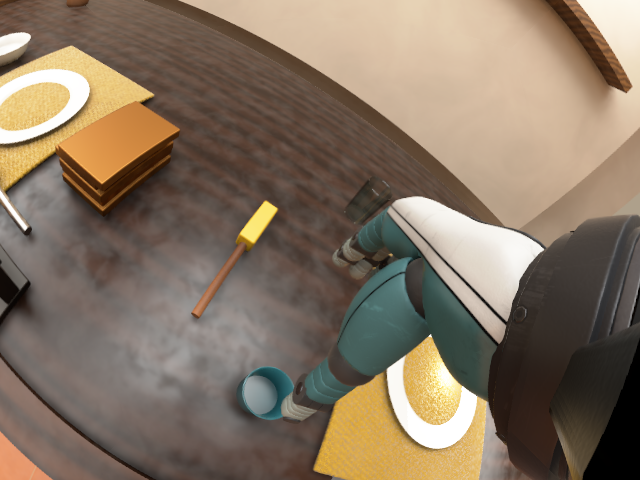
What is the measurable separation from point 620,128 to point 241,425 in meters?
1.73

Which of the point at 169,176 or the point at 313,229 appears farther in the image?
the point at 313,229

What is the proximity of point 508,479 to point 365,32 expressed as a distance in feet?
5.25

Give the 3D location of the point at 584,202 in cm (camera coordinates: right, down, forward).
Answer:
(181.4, -25.7, 132.5)

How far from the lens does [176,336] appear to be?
339 mm

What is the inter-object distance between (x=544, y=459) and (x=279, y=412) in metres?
0.36

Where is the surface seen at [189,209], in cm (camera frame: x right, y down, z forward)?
(-22.8, -5.3, 45.7)

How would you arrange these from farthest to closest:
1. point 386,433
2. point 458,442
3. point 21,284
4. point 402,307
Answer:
point 458,442 > point 386,433 > point 21,284 > point 402,307

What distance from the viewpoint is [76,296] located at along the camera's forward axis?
0.28 meters

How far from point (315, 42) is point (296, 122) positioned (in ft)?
1.76

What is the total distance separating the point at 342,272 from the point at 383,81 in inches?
35.53

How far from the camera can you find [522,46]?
2.374 feet

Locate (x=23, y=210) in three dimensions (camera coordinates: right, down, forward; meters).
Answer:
(-0.480, -0.048, 0.275)

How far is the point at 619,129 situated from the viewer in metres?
0.70

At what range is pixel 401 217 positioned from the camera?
0.377ft

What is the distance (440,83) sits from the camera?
0.96 meters

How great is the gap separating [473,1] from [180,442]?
144.7 cm

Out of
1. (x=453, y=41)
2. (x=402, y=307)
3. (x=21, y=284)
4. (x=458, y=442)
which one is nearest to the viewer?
(x=402, y=307)

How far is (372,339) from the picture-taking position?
91 mm

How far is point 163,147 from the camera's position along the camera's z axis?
0.43 meters

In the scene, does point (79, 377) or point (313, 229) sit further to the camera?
point (313, 229)

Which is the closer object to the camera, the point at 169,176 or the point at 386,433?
the point at 386,433

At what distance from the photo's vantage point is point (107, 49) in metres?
0.56
